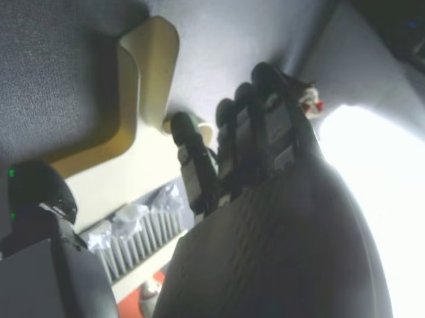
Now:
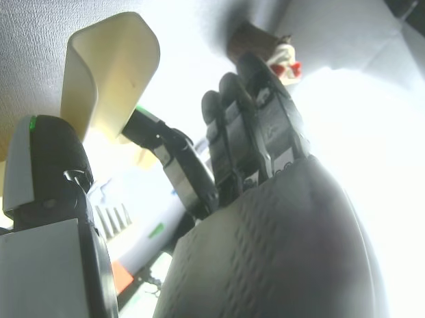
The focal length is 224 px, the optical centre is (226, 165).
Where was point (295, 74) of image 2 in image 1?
[319, 110]
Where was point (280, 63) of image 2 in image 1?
[307, 102]
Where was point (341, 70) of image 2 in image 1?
[357, 106]
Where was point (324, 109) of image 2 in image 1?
[343, 138]
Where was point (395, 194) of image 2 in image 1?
[411, 213]
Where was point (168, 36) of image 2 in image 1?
[226, 86]
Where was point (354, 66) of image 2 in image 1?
[368, 103]
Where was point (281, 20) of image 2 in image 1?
[305, 67]
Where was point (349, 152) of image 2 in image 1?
[367, 175]
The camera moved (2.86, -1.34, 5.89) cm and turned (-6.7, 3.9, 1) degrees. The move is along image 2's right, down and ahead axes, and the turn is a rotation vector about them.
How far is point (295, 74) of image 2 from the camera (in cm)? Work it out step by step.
Same point in image 1: (319, 110)
Lens distortion: small
With the camera's turn undone = (319, 110) rotated by (6.7, -3.9, -1) degrees = (303, 82)
Shift in x = 303 - 295 = 8 px, too small to triangulate
Estimated depth ≈ 24.6 cm
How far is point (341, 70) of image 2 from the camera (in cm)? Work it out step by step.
Same point in image 1: (357, 106)
Lens distortion: small
With the camera's turn undone = (357, 106) rotated by (6.7, -3.9, -1) degrees = (341, 78)
Shift in y = 78 - 70 = 8 px, too small to triangulate
Estimated depth ≈ 28.1 cm
